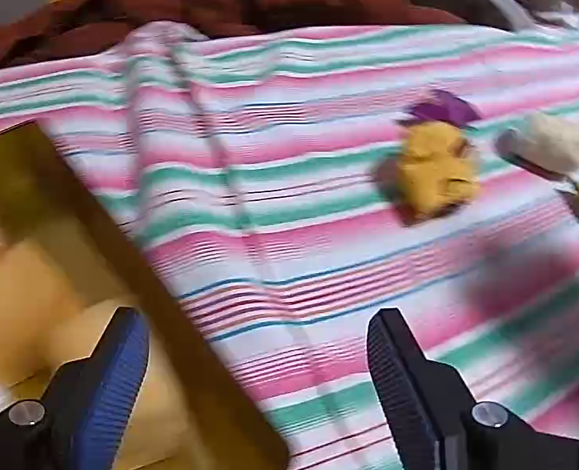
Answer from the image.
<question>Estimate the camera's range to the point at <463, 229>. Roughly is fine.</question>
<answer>35 centimetres</answer>
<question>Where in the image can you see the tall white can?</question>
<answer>not in the image</answer>
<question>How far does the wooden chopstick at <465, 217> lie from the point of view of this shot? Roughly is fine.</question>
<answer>no wooden chopstick visible</answer>
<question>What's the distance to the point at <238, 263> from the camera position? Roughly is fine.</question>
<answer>29 centimetres</answer>
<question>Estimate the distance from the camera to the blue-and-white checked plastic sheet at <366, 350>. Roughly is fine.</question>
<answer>not visible</answer>
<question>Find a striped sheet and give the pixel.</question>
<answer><347, 123></answer>
